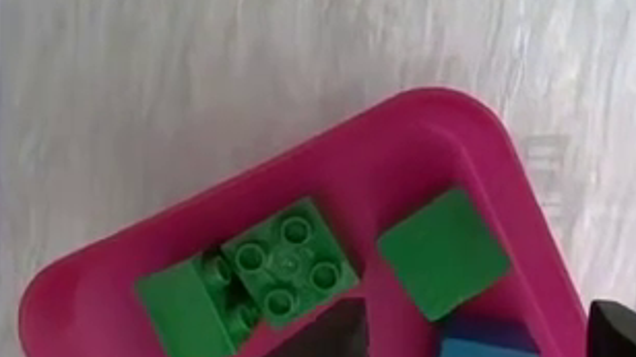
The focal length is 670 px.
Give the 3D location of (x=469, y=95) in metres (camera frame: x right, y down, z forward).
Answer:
(0.048, -0.026, 0.208)

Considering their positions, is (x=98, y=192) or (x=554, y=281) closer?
(x=554, y=281)

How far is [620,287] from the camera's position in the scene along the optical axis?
0.21 meters

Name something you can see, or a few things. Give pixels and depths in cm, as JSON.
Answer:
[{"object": "pink tray", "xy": [116, 322], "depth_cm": 22.9}]

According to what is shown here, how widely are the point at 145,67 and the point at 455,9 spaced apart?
0.10 meters

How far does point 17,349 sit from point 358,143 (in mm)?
137

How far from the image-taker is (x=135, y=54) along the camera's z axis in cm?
22.5

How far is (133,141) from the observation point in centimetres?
22.8

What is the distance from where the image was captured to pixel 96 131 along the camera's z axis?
230 mm

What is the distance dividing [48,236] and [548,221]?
6.48 inches

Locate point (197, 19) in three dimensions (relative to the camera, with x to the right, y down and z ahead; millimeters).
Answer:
(-37, -49, 221)

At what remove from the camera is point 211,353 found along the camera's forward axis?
0.20m

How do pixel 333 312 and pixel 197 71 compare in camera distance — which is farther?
pixel 197 71

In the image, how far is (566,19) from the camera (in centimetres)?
20.4

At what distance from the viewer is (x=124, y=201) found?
0.23m

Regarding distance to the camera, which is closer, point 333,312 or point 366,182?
point 333,312

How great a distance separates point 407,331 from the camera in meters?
0.22

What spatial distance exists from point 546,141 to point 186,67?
0.381 feet
